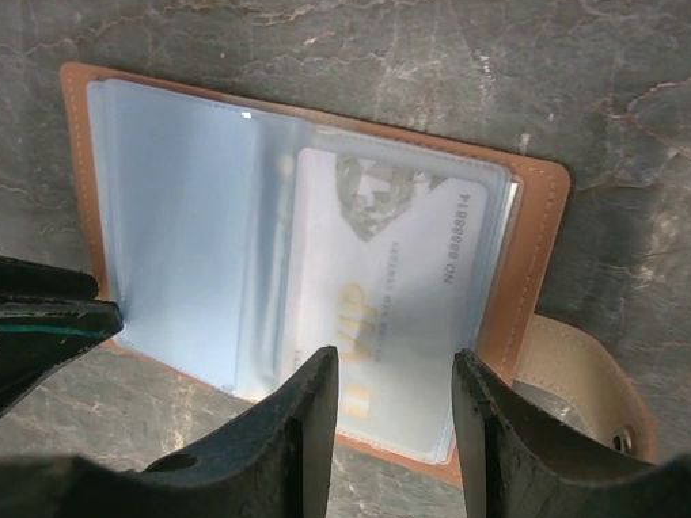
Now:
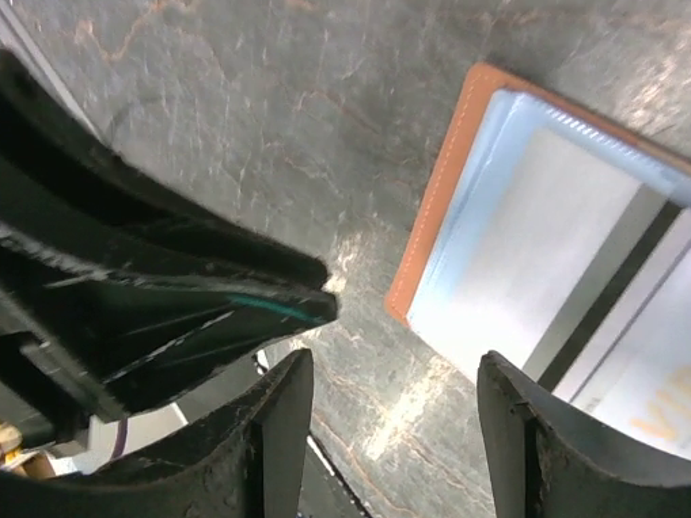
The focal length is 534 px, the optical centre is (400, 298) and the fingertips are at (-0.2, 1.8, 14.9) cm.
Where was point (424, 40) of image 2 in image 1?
[25, 80]
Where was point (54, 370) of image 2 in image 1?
out of view
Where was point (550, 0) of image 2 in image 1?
[112, 8]
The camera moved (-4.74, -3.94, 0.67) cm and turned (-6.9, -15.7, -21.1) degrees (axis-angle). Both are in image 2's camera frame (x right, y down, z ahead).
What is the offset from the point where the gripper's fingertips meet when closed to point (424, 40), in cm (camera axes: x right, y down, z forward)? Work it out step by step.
In image 1: (25, 80)
Lens distortion: small
Corrected for the turn = (25, 80) rotated by (6.9, 15.7, 21.1) degrees = (296, -58)
Shift in x = 296 - 424 = -128 px
Pixels from centre = 296 - 400 = -104 px
Depth = (focal length * move right - pixels from centre * move ahead) / shift = (534 * (-4.74) - (-104) * 0.67) / (-128) = (-2531.16 - (-69.68)) / (-128) = -2461.48 / (-128) = 19.2 cm
Right of the camera = (x - centre x) * depth / focal length = (424 - 400) * 19.2 / 534 = 0.9 cm
Down from the camera = (y - centre y) * depth / focal length = (40 - 298) * 19.2 / 534 = -9.3 cm
From the fingertips = (right, down, depth) - fingertips = (0.9, -9.3, 19.2) - (-0.2, 1.8, 14.9) = (1.1, -11.1, 4.3) cm
Between the fingers? no
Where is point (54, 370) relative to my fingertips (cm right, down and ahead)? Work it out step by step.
In image 1: out of view, so can't triangulate
Depth ~ 15.0 cm
Right of the camera = (x - centre x) * depth / focal length = (54 - 400) * 15.0 / 534 = -9.7 cm
Down from the camera = (y - centre y) * depth / focal length = (370 - 298) * 15.0 / 534 = 2.0 cm
From the fingertips = (right, down, depth) - fingertips = (-9.7, 2.0, 15.0) - (-0.2, 1.8, 14.9) = (-9.5, 0.2, 0.1) cm
Between the fingers? no
